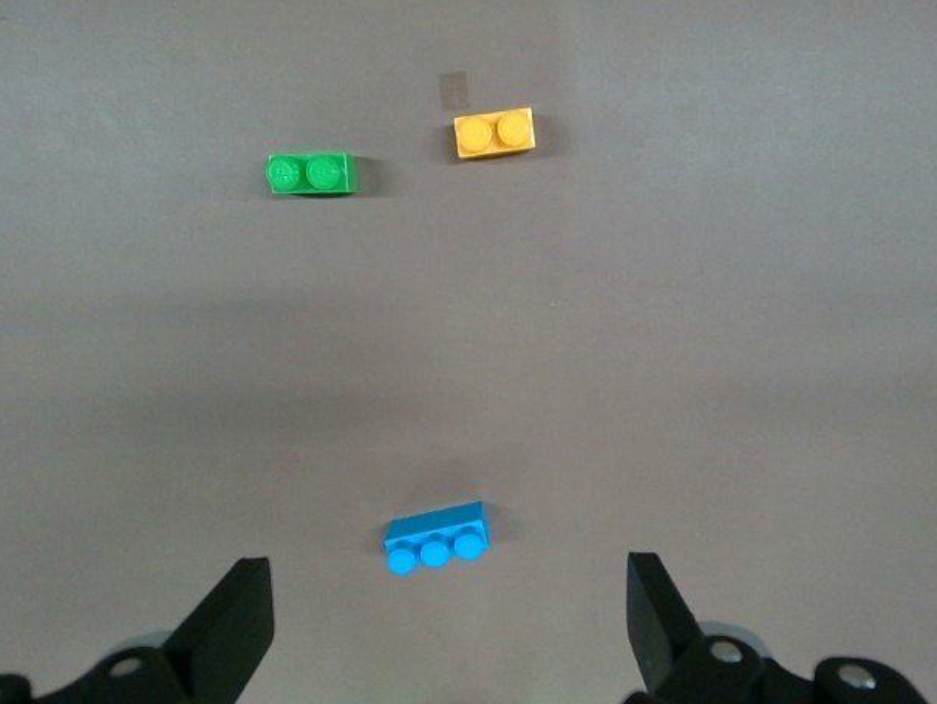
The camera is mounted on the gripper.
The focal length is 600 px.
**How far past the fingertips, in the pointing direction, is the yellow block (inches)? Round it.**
13

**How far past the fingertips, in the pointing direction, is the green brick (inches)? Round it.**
13

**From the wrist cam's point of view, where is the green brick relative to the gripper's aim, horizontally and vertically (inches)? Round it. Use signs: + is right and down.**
[-5, -6]

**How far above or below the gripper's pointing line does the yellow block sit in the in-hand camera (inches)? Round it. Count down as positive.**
-8

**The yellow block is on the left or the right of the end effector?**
right

